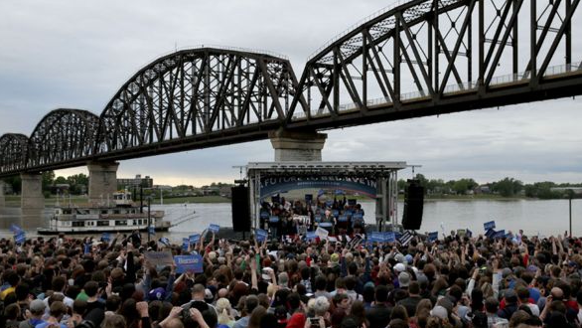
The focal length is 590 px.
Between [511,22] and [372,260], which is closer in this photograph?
[372,260]

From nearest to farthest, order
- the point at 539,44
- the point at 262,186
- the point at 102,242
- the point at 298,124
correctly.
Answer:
1. the point at 102,242
2. the point at 262,186
3. the point at 539,44
4. the point at 298,124

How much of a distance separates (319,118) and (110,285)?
53.8 meters

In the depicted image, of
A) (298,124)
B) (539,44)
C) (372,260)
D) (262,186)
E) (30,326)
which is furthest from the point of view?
(298,124)

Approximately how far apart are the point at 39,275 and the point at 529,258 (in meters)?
10.4

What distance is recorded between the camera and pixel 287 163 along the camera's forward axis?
105 ft

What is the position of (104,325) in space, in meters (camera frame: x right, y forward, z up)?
(-1.84, 5.81, -1.60)

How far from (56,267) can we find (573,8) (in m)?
36.1

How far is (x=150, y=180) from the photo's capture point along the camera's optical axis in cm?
5238

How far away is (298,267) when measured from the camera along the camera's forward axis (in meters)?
10.6

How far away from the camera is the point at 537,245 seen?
18.0 metres

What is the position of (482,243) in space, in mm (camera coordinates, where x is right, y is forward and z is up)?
(5984, 18340, -2471)

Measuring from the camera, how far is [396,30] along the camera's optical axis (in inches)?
2150

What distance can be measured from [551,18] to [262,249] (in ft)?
108

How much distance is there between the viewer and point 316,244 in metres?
18.9

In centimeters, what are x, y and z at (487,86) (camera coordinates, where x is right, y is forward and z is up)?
(1481, 4430, 581)

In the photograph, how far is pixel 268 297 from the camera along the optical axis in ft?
26.1

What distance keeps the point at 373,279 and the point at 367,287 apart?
2.64m

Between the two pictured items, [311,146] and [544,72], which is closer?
[544,72]

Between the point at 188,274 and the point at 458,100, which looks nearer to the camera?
the point at 188,274

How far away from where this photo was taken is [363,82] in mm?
58994

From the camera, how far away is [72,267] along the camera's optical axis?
38.7ft

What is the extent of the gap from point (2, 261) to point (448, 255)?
10.5 m
